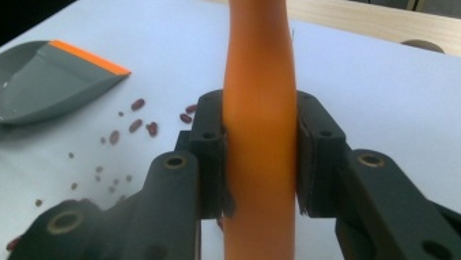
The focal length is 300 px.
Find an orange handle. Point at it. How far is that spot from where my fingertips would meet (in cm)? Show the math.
Where the fingertips would meet: at (251, 113), depth ≈ 11.2 cm
Orange handle: at (259, 95), depth ≈ 8.3 cm
Forward = object depth - fingertip depth = 8.3 - 11.2 = -2.9 cm
Right of the fingertips ≈ 0.0 cm
Down from the fingertips ≈ -0.7 cm
Straight-line distance = √(forward² + right² + down²) = √((-2.9)² + 0.0² + (-0.7)²) = 3.0 cm
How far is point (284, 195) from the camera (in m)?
0.086
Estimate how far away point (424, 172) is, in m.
0.223
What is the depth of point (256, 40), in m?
0.082
